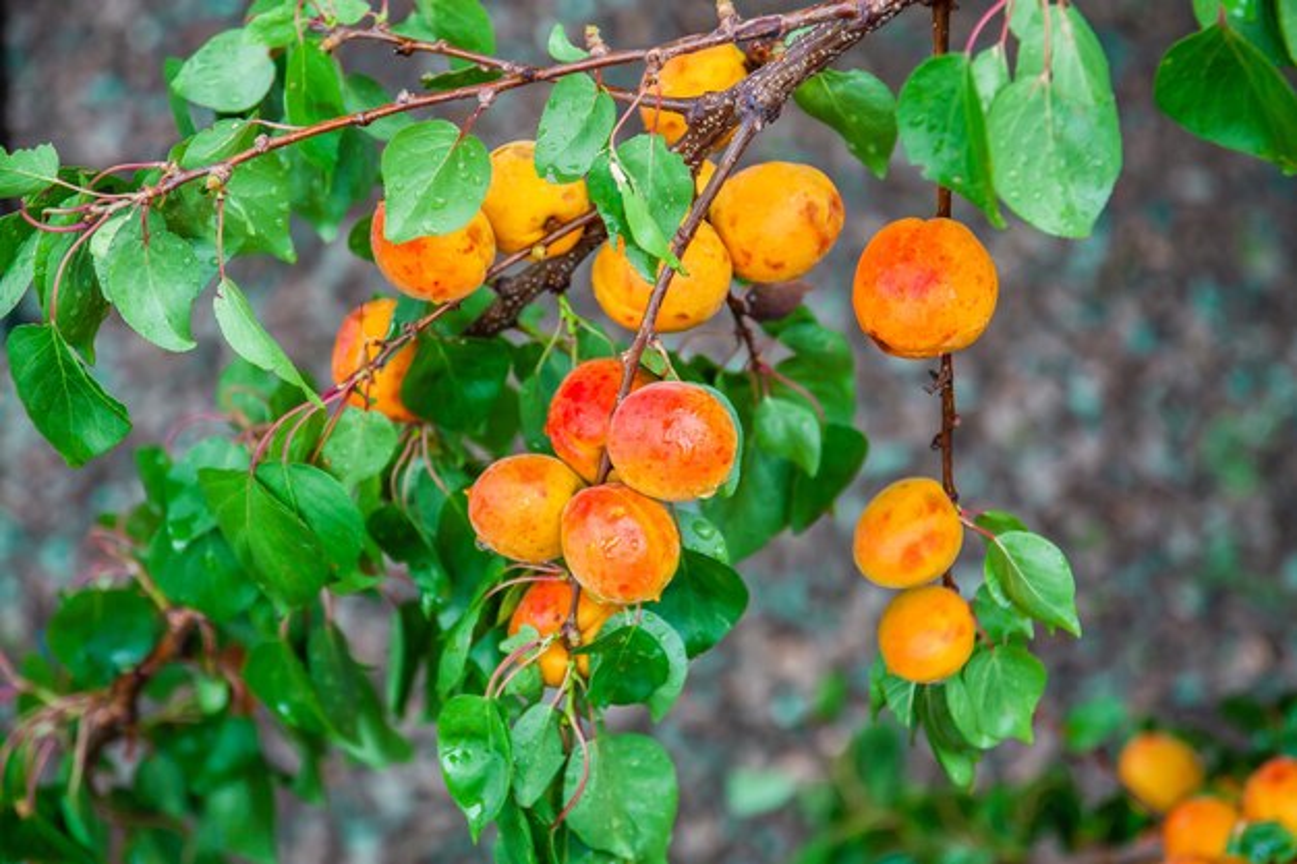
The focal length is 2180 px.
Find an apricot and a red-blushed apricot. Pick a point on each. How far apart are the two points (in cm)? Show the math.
Apricot: pixel (777, 220), depth ≈ 77.7 cm
Red-blushed apricot: pixel (925, 289), depth ≈ 74.1 cm
Offset across the image ≈ 5.5 cm
Depth offset = 77.7 - 74.1 = 3.6 cm
Straight-line distance = √(offset across the image² + depth offset²) = √(5.5² + 3.6²) = 6.6 cm
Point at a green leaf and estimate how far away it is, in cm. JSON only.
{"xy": [949, 129], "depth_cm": 66.6}
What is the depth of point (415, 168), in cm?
71.9
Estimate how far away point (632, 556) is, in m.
0.697
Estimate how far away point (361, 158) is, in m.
0.929
